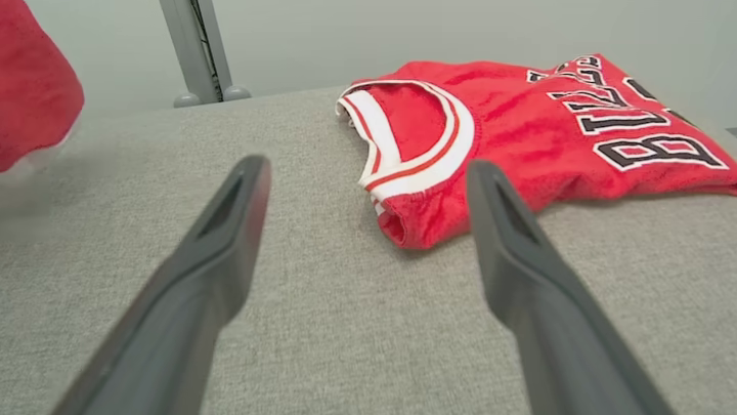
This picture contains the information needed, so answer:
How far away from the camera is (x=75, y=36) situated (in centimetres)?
62.6

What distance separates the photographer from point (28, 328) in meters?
0.24

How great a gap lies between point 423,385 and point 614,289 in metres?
0.10

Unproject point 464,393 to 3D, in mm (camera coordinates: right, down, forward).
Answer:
(37, 71, 202)

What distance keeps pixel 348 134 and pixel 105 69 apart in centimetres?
47.9

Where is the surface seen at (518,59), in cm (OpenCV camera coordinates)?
(22.2, -21.9, 71.5)

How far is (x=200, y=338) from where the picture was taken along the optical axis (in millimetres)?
73

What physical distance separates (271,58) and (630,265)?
0.56m

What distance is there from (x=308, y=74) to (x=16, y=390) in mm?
557

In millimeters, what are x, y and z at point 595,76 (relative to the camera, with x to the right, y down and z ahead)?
(166, -96, 353)

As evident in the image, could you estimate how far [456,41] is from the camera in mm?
689

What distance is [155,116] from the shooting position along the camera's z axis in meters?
0.41

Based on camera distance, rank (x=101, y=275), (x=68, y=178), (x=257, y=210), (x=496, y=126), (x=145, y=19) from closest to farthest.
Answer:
(x=257, y=210) → (x=101, y=275) → (x=496, y=126) → (x=68, y=178) → (x=145, y=19)

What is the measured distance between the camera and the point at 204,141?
361 millimetres

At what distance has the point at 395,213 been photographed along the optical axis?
0.24m

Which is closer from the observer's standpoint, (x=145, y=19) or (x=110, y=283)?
(x=110, y=283)

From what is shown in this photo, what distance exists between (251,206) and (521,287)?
4.9 cm

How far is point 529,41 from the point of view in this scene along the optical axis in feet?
2.29

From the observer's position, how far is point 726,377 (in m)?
0.20

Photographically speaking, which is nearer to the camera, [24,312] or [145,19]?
[24,312]

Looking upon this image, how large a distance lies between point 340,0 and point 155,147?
375 millimetres

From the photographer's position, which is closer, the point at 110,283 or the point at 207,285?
the point at 207,285

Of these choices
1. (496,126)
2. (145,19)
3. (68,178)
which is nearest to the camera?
(496,126)
